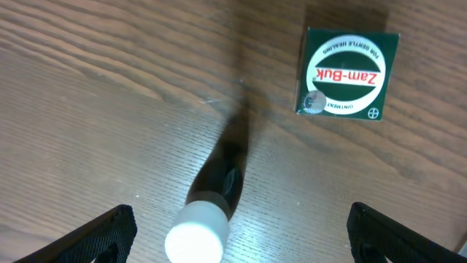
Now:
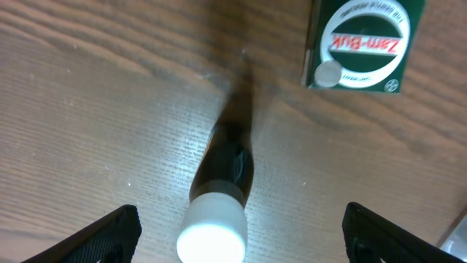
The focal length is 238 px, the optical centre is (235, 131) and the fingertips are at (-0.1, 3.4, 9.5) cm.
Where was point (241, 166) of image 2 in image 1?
[232, 182]
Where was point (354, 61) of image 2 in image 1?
[336, 90]
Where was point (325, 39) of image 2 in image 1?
[310, 71]
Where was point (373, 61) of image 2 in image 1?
[354, 91]
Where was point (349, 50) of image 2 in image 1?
[332, 82]
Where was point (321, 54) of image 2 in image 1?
[307, 84]
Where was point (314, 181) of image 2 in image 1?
[308, 202]
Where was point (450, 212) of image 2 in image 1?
[449, 240]
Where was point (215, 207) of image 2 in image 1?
[201, 212]
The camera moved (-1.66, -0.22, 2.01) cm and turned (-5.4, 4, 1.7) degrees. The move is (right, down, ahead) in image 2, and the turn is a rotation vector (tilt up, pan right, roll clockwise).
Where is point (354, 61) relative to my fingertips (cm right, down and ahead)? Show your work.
Same point in image 1: (336, 90)
Lens distortion: small
With the camera's turn undone = (336, 90) rotated by (5.4, -4, -1.7) degrees = (317, 65)
Disparity in x = 317 - 354 = -37 px
Pixels from centre = 317 - 235 = 82 px
Depth = (focal length * move right - pixels from centre * move ahead) / disparity = (238 * (-1.66) - 82 * 2.01) / (-37) = (-395.08 - 164.82) / (-37) = -559.9 / (-37) = 15.1 cm
Right of the camera = (x - centre x) * depth / focal length = (354 - 235) * 15.1 / 238 = 7.5 cm
Down from the camera = (y - centre y) * depth / focal length = (61 - 131) * 15.1 / 238 = -4.4 cm
From the fingertips = (right, down, depth) - fingertips = (7.5, -4.4, 15.1) - (-0.1, 3.4, 9.5) = (7.6, -7.8, 5.6) cm
Between the fingers? no
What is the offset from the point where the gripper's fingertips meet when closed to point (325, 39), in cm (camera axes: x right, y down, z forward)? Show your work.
Same point in image 1: (310, 71)
Lens distortion: small
With the camera's turn undone = (310, 71) rotated by (5.4, -4, -1.7) degrees = (292, 46)
Disparity in x = 292 - 325 = -33 px
Pixels from centre = 292 - 235 = 57 px
Depth = (focal length * move right - pixels from centre * move ahead) / disparity = (238 * (-1.66) - 57 * 2.01) / (-33) = (-395.08 - 114.57) / (-33) = -509.65 / (-33) = 15.4 cm
Right of the camera = (x - centre x) * depth / focal length = (325 - 235) * 15.4 / 238 = 5.8 cm
Down from the camera = (y - centre y) * depth / focal length = (39 - 131) * 15.4 / 238 = -6.0 cm
From the fingertips = (right, down, depth) - fingertips = (5.8, -6.0, 15.4) - (-0.1, 3.4, 9.5) = (5.9, -9.4, 5.9) cm
Between the fingers? no
